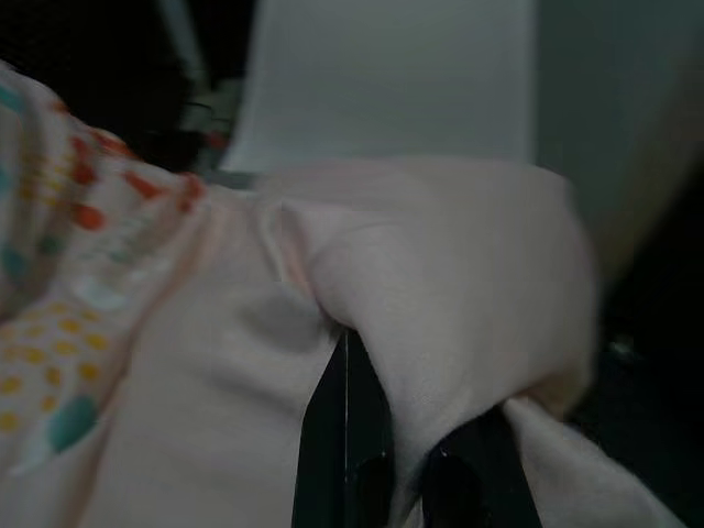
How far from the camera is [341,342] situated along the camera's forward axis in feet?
0.27

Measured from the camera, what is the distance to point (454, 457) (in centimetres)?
6.2

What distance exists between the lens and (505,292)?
0.09 meters

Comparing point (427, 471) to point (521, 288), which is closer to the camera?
point (427, 471)

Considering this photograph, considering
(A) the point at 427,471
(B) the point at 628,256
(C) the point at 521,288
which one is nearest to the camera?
(A) the point at 427,471

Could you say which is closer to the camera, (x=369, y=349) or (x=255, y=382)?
(x=369, y=349)

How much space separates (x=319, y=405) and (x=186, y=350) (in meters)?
0.07

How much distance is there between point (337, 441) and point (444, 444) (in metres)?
0.02

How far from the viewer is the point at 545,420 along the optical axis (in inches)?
2.93

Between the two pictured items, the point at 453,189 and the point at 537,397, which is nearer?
the point at 537,397

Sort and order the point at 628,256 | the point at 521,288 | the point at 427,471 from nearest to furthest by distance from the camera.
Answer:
the point at 427,471 < the point at 521,288 < the point at 628,256

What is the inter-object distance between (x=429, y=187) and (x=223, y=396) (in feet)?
0.24

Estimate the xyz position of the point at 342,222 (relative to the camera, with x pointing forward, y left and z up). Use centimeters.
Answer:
(9.8, 0.2, 0.8)

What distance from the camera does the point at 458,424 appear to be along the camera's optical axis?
2.60 inches

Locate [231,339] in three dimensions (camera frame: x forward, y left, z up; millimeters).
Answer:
(117, 31, -21)

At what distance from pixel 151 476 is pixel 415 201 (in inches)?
3.64

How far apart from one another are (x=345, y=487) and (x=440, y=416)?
1.7 centimetres

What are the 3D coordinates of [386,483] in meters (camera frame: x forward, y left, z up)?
(0.065, -0.005, -0.033)

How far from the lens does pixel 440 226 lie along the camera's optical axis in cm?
10.0

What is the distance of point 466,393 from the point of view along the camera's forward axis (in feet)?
0.23

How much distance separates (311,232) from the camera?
0.10 meters

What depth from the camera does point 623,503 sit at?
0.237 feet
